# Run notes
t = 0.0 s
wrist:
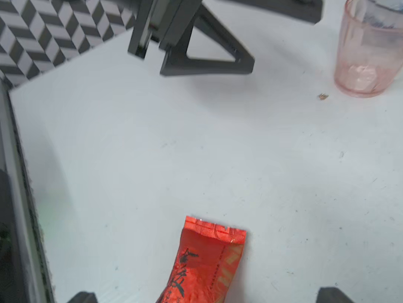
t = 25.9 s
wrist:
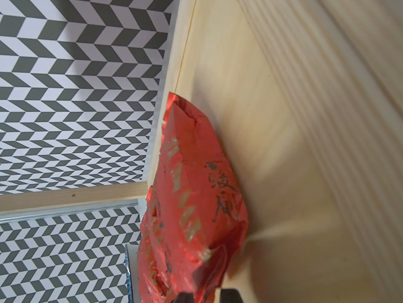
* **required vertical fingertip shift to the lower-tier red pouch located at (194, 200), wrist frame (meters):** 0.028 up
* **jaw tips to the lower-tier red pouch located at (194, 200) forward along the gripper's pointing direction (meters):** 0.019
